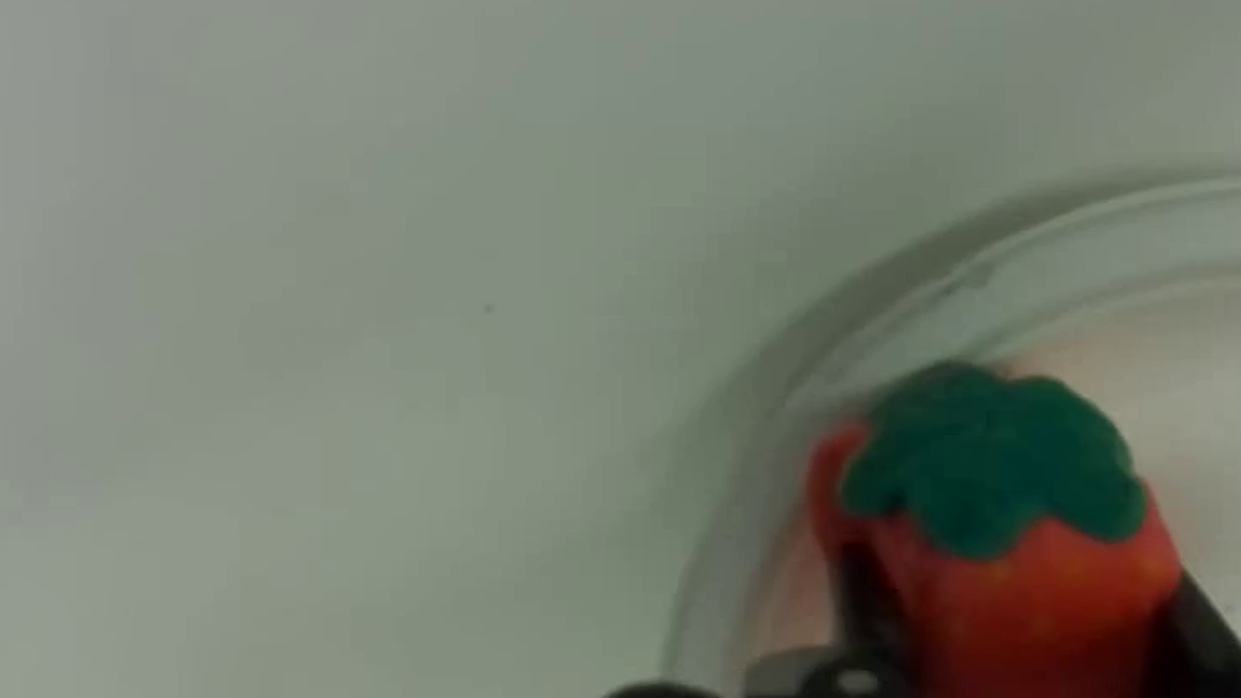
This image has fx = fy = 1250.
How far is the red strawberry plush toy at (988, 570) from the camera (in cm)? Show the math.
Real size: about 3.4 cm
Edge pixels: (905, 623), (1135, 478)
Size in the image = sqrt((1135 - 905)^2 + (623 - 478)^2) = 272 px
Depth = focal length * real size / size in the image = 1250 * 3.4 / 272 = 15.6 cm
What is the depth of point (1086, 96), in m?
0.182
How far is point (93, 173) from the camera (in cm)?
21.1
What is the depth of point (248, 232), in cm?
20.8
